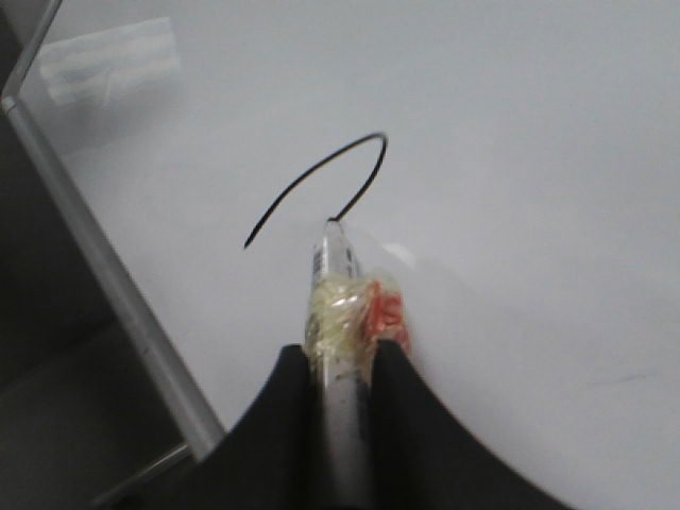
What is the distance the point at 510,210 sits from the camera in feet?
0.56

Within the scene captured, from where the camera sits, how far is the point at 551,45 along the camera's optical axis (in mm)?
174

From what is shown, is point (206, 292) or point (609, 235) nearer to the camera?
point (609, 235)

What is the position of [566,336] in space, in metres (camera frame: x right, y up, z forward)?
(0.066, -0.027, 0.156)

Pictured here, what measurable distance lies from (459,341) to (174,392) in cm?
13.6

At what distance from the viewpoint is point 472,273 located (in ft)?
0.58

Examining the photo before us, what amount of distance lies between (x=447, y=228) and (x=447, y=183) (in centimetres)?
1.7

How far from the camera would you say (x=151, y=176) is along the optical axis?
0.29 metres

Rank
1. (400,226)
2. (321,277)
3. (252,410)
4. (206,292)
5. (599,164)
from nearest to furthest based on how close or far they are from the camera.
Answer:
(252,410) < (321,277) < (599,164) < (400,226) < (206,292)

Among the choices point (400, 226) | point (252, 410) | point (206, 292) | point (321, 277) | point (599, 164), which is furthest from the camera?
point (206, 292)

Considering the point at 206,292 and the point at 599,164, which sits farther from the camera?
the point at 206,292

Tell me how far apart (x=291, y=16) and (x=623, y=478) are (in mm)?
225

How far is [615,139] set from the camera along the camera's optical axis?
15.7cm

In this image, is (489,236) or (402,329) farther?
(489,236)

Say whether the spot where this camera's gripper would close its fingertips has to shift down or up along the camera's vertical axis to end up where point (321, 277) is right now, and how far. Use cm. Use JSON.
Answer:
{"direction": "up", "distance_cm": 2.3}

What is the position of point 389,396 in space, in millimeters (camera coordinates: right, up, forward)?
(8, -27, 91)

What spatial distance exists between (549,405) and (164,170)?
0.733 ft

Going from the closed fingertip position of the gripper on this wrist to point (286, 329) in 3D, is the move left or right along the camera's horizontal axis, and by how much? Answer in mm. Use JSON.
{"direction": "left", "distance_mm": 25}

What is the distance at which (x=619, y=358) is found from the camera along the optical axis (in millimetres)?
147

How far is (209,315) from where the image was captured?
9.62 inches

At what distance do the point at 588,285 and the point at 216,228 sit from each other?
0.17 m

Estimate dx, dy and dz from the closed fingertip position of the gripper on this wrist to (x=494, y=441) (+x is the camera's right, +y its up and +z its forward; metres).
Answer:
(0.046, -0.030, 0.045)

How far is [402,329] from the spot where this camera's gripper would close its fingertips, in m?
0.04

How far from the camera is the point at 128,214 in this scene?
297mm

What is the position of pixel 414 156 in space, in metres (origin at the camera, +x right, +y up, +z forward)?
(0.027, 0.033, 0.196)

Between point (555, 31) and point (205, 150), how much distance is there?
0.17 metres

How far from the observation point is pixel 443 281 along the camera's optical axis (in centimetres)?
18.1
